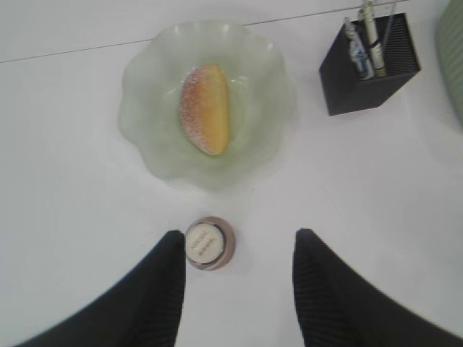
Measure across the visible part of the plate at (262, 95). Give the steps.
Real size ≈ 21.3 cm
Edge pixels: (123, 94), (294, 115)
Size in pixels = √((294 − 123)² + (115 − 94)²) = 172 px
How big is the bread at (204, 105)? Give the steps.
Real size ≈ 10.8 cm
Edge pixels: (204, 65), (204, 151)
Size in pixels = 151 − 65 = 86 px
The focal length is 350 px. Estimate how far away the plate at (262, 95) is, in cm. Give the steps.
Distance from the camera = focal length × real size / size in pixels = 350 × 21.3 / 172 = 43.3 cm
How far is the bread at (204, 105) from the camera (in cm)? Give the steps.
Distance from the camera = focal length × real size / size in pixels = 350 × 10.8 / 86 = 44.0 cm
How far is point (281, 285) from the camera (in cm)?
44.3
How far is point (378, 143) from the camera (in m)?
0.483
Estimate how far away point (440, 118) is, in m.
0.489
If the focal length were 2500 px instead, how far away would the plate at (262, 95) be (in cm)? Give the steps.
Distance from the camera = focal length × real size / size in pixels = 2500 × 21.3 / 172 = 309.6 cm
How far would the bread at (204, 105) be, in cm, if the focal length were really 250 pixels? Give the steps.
Distance from the camera = focal length × real size / size in pixels = 250 × 10.8 / 86 = 31.4 cm
